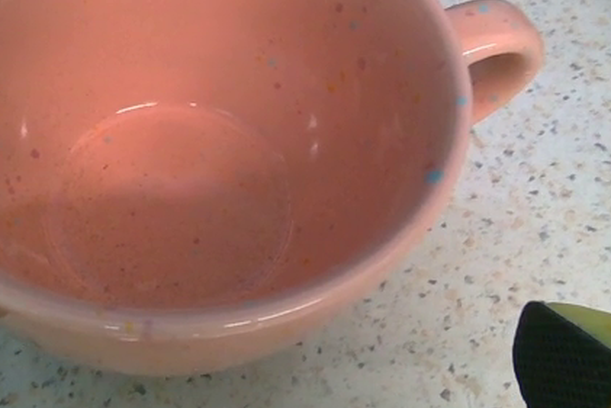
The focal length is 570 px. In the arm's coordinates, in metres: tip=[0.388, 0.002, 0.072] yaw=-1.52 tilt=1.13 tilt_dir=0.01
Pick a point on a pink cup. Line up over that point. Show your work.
Pink cup: pixel (163, 111)
Going straight down, the gripper lands at: (242, 331)
Offset right in the image ≈ -0.021 m
Offset up in the image ≈ 0.078 m
Image right, in the arm's axes = (cos(yaw), sin(yaw)) = (cos(-1.52), sin(-1.52)) = (0.051, -0.999)
Image up, in the arm's axes = (-sin(yaw), cos(yaw)) = (0.999, 0.051)
Move = offset right × image right + offset up × image up = -0.021 × (0.051, -0.999) + 0.078 × (0.999, 0.051) = (0.077, 0.025) m
Target = tip + move = (0.388, 0.002) + (0.077, 0.025) = (0.465, 0.027) m
Length of the move = √(0.077² + 0.025²) = 0.081 m
Lined up already (within 0.02 m)? 0.081 ≥ 0.02, so no
